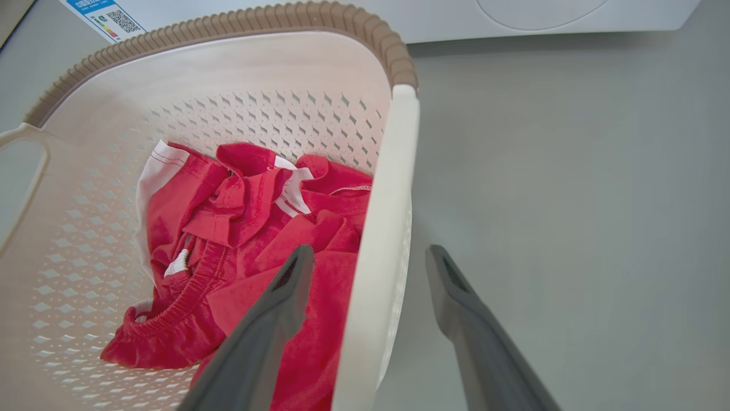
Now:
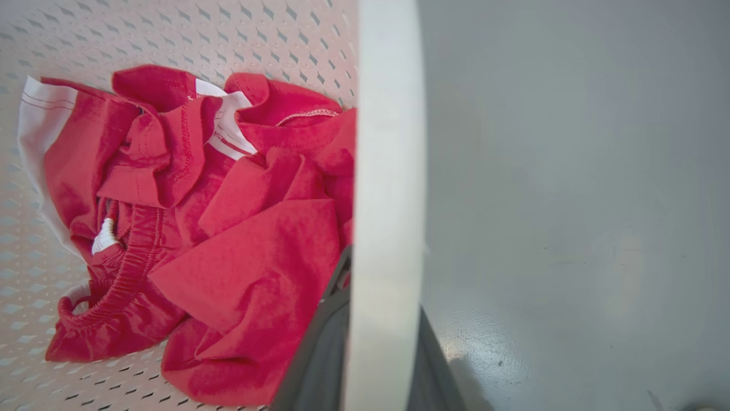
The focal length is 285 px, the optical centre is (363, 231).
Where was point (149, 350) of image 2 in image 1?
[183, 369]
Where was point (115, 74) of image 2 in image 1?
[220, 146]
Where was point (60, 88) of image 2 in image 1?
[178, 151]
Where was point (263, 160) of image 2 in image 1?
[314, 218]
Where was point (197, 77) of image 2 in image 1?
[277, 155]
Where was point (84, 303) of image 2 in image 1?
[143, 317]
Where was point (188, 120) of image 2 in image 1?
[264, 183]
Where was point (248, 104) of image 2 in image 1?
[311, 177]
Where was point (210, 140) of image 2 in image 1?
[276, 200]
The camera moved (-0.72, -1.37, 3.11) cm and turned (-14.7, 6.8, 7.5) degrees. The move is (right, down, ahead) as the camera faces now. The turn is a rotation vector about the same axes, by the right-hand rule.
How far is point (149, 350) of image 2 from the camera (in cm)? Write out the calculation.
Same point in image 1: (183, 369)
Lens distortion: small
Corrected for the turn = (183, 369) rotated by (14.7, -6.8, -7.5) degrees = (168, 317)
Parallax in y = 317 - 350 = -33 px
Pixels from centre = 317 - 231 = 86 px
Depth = (focal length * move down - pixels from centre * move ahead) / parallax = (285 * (-1.37) - 86 * 3.11) / (-33) = (-390.45 - 267.46) / (-33) = -657.91 / (-33) = 19.9 cm
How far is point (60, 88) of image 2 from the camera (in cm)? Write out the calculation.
Same point in image 1: (178, 151)
Lens distortion: too large to triangulate
Depth by eye: about 18.6 cm
